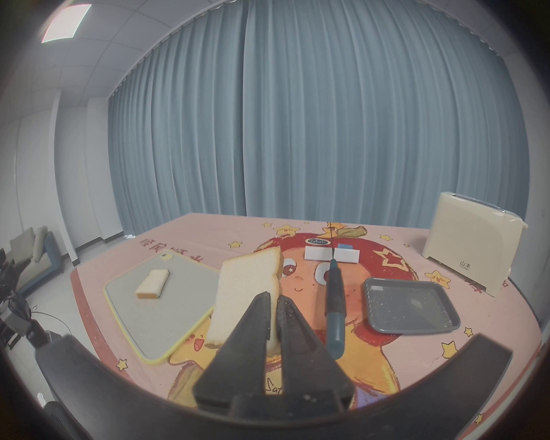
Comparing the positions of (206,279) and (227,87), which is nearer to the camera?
(206,279)

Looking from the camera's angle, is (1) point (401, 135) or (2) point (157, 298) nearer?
(2) point (157, 298)

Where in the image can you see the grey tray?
[409,307]

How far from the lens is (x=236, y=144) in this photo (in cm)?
100.4

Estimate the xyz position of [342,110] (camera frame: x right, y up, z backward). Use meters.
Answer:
(0.420, 0.691, -0.753)

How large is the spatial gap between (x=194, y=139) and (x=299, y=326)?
1.463 metres

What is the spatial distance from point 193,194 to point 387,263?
1.534 m

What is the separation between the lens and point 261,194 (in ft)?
3.630

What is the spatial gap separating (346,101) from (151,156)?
6.507 ft

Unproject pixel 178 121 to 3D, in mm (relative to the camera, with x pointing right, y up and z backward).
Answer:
(-943, 962, -1120)

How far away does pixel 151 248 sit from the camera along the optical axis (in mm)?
358

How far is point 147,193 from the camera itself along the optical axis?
1.556 meters

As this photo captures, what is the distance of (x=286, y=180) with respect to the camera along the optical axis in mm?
1051

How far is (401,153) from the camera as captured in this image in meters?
0.731

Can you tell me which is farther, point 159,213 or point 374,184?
point 159,213

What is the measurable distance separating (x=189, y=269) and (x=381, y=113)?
1.231 meters

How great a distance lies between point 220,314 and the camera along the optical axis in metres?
0.086

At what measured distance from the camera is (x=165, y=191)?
4.717 ft
